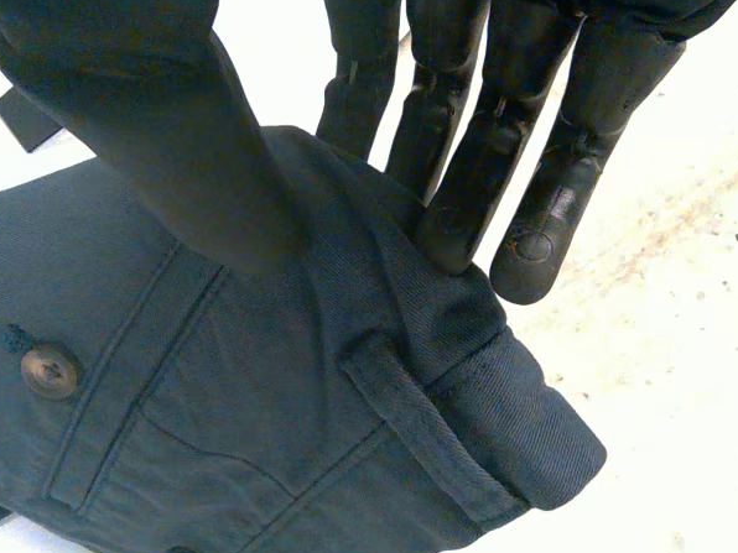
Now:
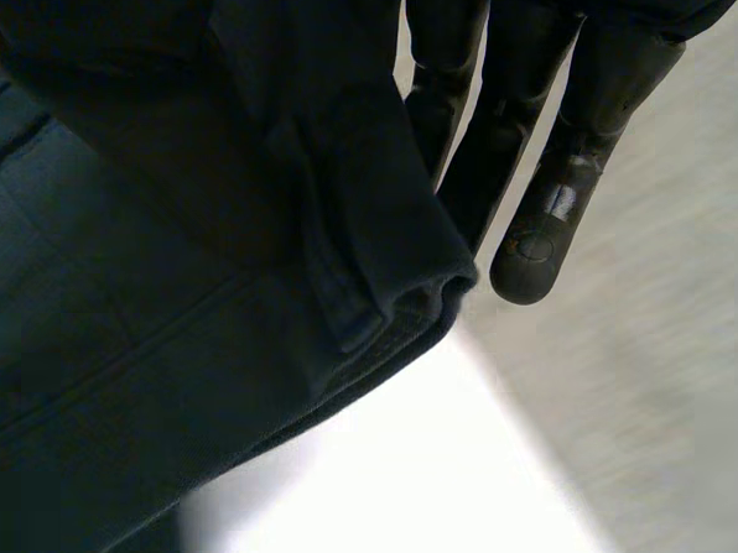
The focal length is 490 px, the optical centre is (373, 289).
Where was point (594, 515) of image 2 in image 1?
out of view
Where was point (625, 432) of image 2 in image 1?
out of view
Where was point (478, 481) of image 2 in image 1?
out of view
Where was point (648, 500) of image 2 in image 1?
out of view
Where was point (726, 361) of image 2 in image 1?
out of view
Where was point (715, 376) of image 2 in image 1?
out of view
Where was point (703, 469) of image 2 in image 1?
out of view
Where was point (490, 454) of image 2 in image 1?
out of view
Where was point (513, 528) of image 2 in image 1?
out of view
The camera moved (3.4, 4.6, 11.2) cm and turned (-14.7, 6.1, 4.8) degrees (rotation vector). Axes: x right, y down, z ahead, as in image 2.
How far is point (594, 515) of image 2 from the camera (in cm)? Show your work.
Match in image 1: out of view, so can't triangulate
Estimated depth ≈ 58.0 cm
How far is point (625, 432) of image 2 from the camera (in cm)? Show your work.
Match in image 1: out of view, so can't triangulate
Estimated depth ≈ 55.2 cm
